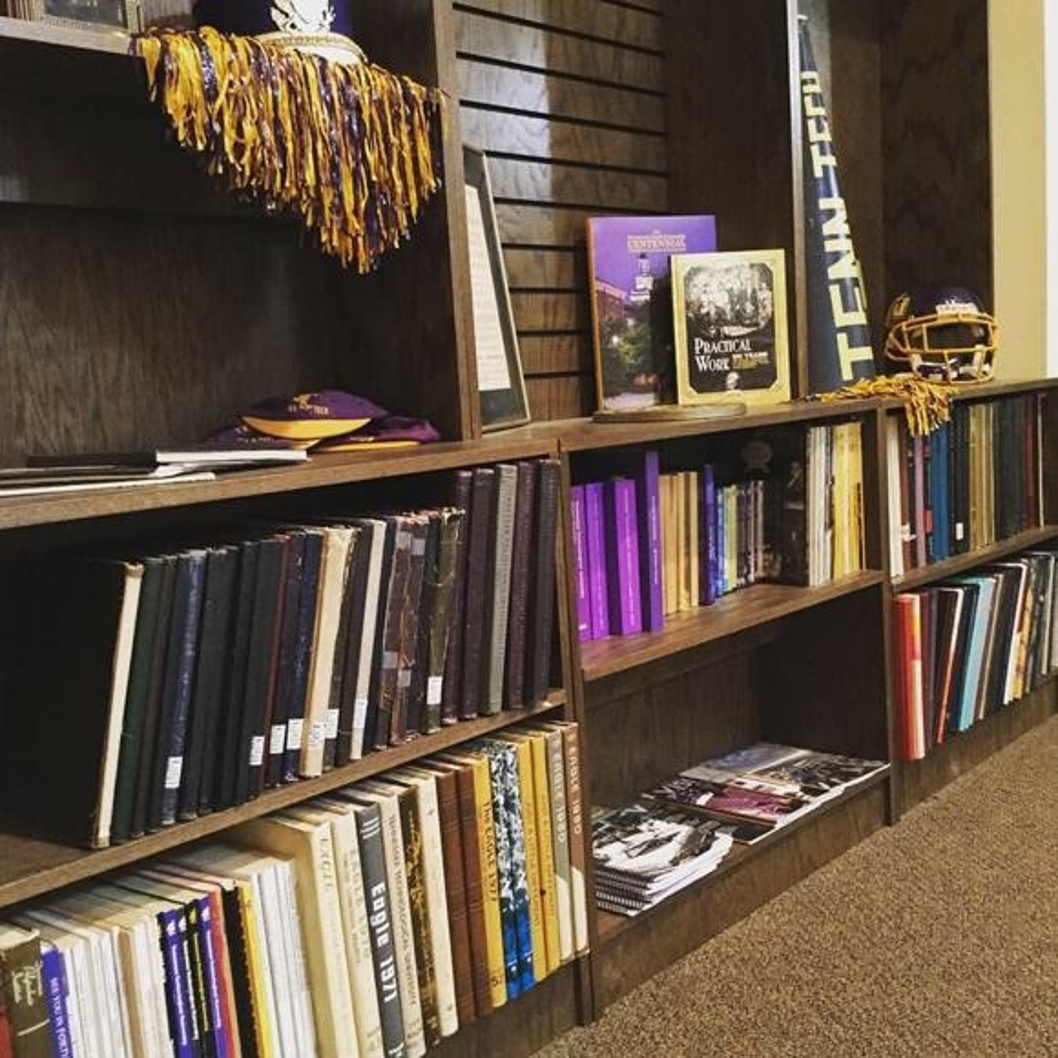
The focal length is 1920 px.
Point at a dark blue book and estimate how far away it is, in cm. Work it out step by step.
Position in the image: (177, 690)
Opposite edges: (155, 829), (192, 551)
Apparent size = √((192 − 155)² + (829 − 551)²) = 280 px
True size ≈ 30.8 cm
Distance from the camera = focal length × true size ÷ apparent size = 1920 × 30.8 ÷ 280 = 211.2 cm
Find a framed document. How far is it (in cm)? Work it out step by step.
Position in the image: (489, 307)
Opposite edges: (471, 150), (504, 427)
Apparent size = √((504 − 471)² + (427 − 150)²) = 279 px
True size ≈ 40.1 cm
Distance from the camera = focal length × true size ÷ apparent size = 1920 × 40.1 ÷ 279 = 276.0 cm
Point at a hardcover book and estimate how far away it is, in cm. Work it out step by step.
Position in the image: (637, 303)
Opposite edges: (622, 407), (648, 217)
Apparent size = √((648 − 622)² + (407 − 217)²) = 192 px
True size ≈ 30.0 cm
Distance from the camera = focal length × true size ÷ apparent size = 1920 × 30.0 ÷ 192 = 300.0 cm
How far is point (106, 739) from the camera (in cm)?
208.4
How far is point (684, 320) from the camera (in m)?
3.003
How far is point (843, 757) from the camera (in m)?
3.147
